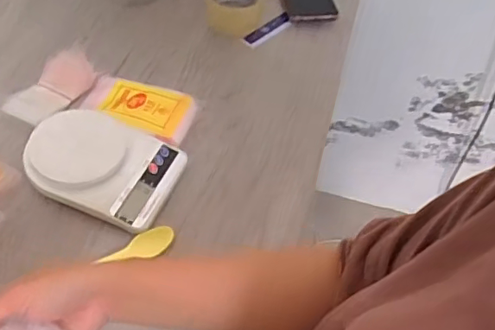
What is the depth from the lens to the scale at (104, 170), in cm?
64.3
